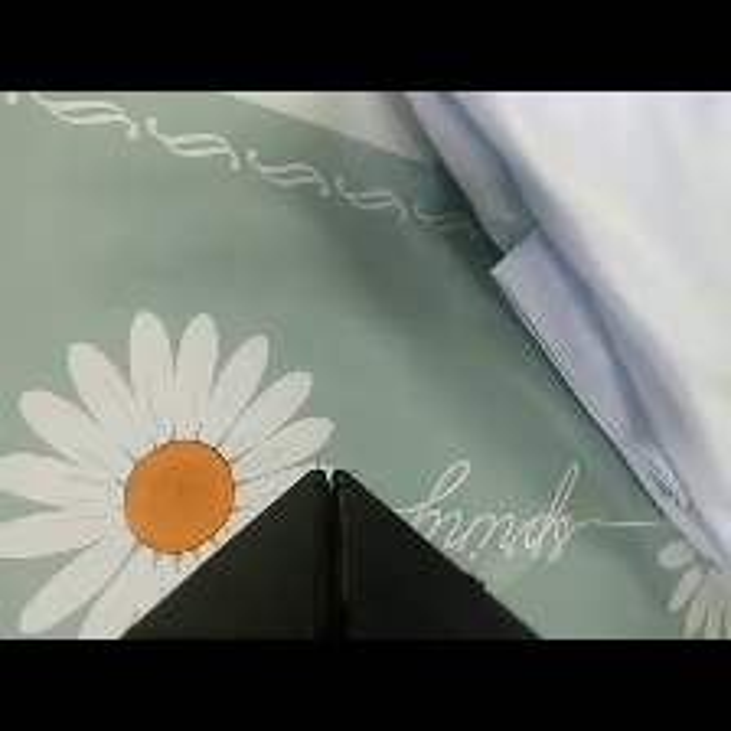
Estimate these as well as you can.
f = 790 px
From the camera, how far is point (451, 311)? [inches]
12.2 in
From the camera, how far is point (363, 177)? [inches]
11.2 in
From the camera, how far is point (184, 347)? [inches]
10.0 in
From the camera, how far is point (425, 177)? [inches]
11.7 in
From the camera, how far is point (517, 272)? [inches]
12.7 in
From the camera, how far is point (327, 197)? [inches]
10.9 in
